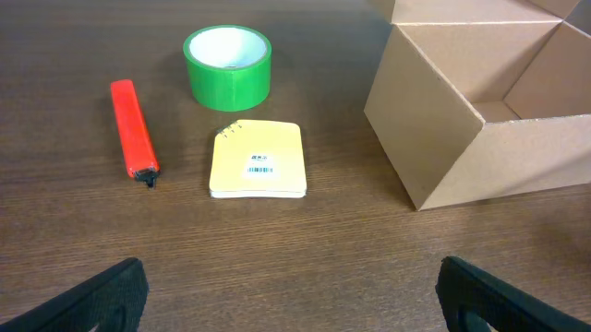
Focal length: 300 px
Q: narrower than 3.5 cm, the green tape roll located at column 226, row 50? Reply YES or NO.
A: NO
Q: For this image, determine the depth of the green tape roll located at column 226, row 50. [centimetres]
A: roughly 34.1 cm
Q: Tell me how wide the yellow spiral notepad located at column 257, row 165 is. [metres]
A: roughly 0.078 m
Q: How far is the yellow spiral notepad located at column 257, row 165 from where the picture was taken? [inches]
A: roughly 10.1 in
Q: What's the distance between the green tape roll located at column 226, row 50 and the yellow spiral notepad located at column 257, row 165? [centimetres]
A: roughly 16.2 cm
